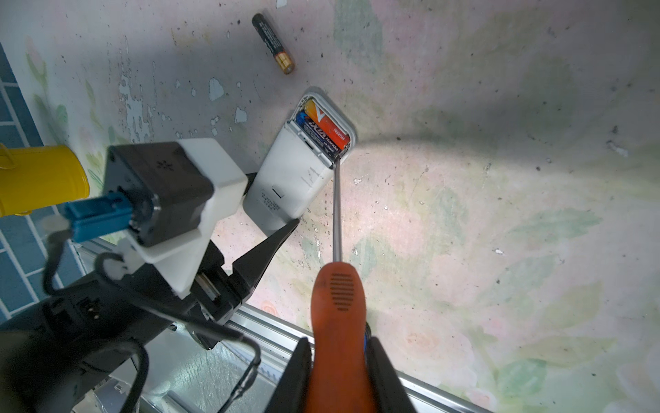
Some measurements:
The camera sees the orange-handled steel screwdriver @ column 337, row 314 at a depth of 8.1 centimetres.
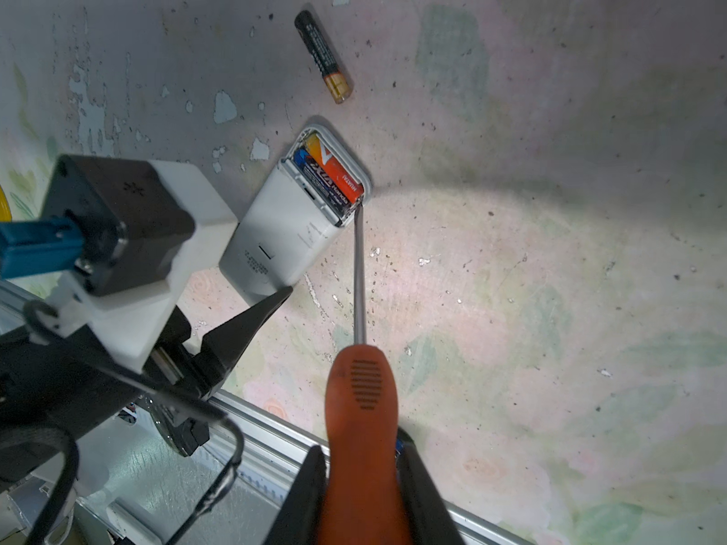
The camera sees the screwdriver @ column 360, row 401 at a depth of 8.3 centimetres.
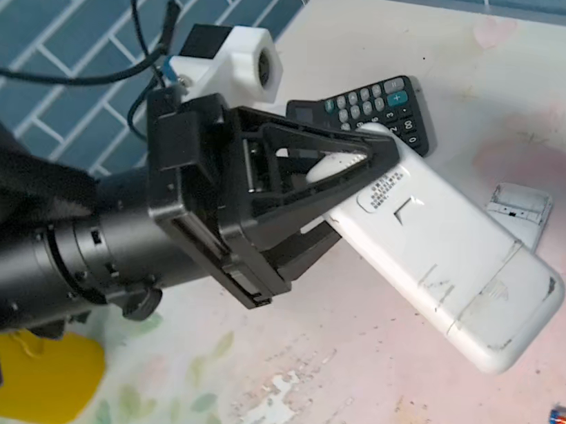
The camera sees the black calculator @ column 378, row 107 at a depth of 52.2 centimetres.
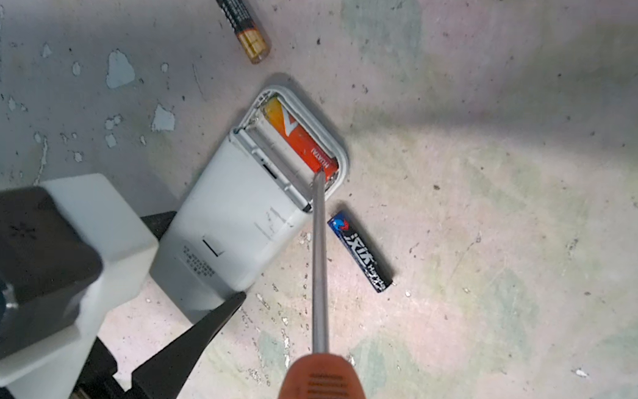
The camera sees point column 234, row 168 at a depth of 21.2 centimetres.
